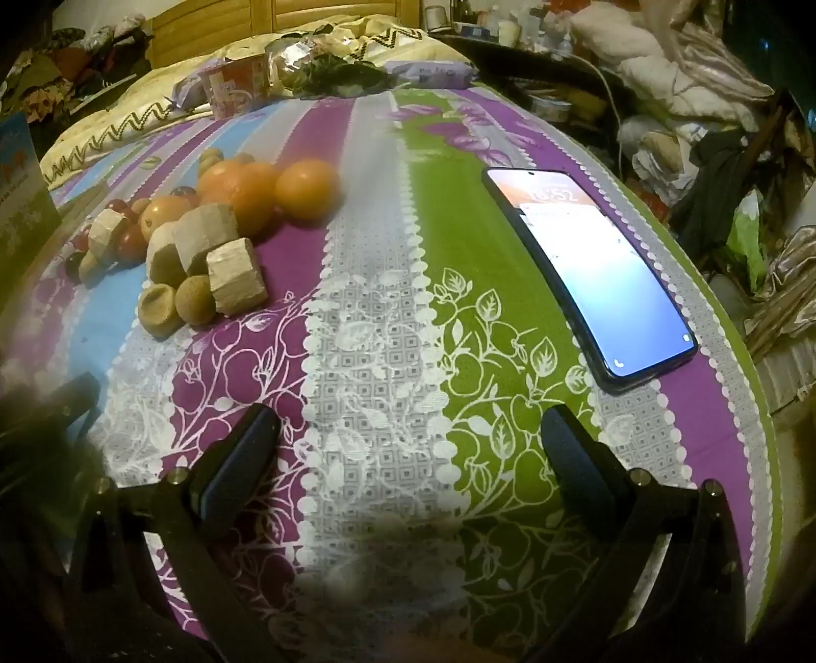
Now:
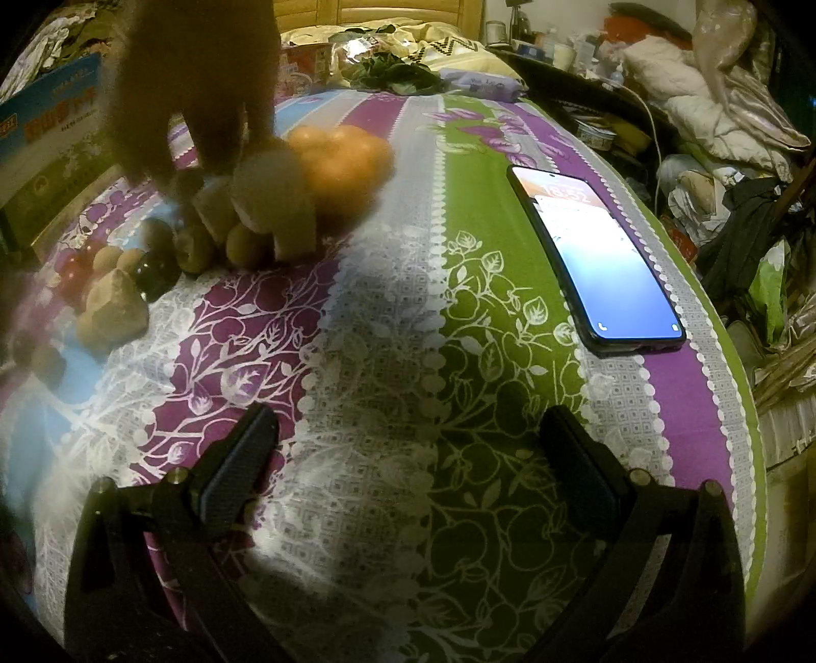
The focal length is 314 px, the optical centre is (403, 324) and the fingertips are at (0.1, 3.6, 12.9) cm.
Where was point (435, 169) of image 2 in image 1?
[400, 185]
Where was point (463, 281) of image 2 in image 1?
[461, 341]
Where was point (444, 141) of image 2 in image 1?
[405, 146]
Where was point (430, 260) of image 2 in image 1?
[417, 314]
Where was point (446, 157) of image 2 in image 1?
[410, 168]
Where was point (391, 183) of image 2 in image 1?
[355, 212]
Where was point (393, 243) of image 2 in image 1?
[370, 298]
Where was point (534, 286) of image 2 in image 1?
[538, 325]
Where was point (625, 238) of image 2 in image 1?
[621, 238]
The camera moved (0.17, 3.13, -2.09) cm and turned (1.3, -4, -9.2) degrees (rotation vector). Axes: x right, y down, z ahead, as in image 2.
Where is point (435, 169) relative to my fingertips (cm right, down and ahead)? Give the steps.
In image 1: (400, 185)
Lens distortion: too large to triangulate
Estimated depth ≈ 20.7 cm
Right of the camera ≈ 2.3 cm
Down from the camera ≈ -11.2 cm
From the fingertips = (right, down, depth) - fingertips = (2.3, -11.2, 20.7) - (0.1, 3.6, 12.9) = (2.2, -14.8, 7.8) cm
Would closing now pinch that exact spot? no
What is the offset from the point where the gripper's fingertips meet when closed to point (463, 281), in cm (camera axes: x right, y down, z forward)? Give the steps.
In image 1: (461, 341)
Lens distortion: small
Without the rotation = (461, 341) rotated by (-1.3, 4, 9.2) degrees = (480, 359)
Disparity in y = 359 - 281 = 78 px
Pixels from centre = 359 - 324 = 35 px
Depth = (focal length · move down - pixels from centre · move ahead) / disparity = (314 · 3.13 - 35 · (-2.09)) / 78 = (982.82 - (-73.15)) / 78 = 1055.97 / 78 = 13.5 cm
Right of the camera = (x - centre x) · depth / focal length = (463 - 403) · 13.5 / 314 = 2.6 cm
Down from the camera = (y - centre y) · depth / focal length = (281 - 324) · 13.5 / 314 = -1.8 cm
From the fingertips = (right, down, depth) - fingertips = (2.6, -1.8, 13.5) - (0.1, 3.6, 12.9) = (2.5, -5.4, 0.6) cm
Would closing now pinch that exact spot? no
